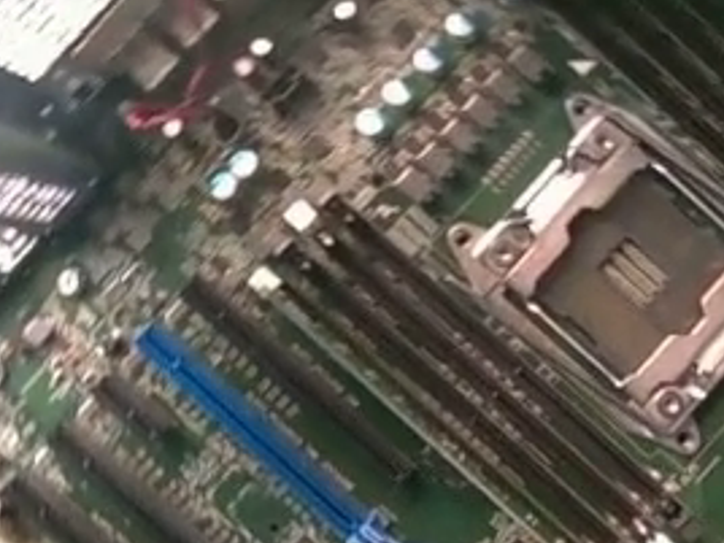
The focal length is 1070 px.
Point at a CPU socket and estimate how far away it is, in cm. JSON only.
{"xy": [647, 276], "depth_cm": 34.1}
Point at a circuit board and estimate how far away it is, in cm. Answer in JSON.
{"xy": [406, 122], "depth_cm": 34.1}
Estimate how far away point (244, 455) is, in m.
0.339
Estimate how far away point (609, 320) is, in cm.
33.8
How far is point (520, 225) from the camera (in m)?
0.336
